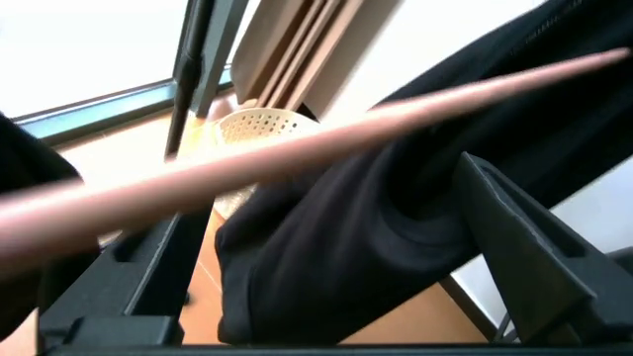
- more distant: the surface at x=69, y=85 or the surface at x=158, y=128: surface at x=158, y=128
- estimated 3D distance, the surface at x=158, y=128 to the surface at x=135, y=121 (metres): 0.09
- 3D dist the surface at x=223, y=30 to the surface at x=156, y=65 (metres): 0.39
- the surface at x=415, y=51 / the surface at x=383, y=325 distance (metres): 1.07
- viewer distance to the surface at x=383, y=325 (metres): 1.29
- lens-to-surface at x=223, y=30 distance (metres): 1.10
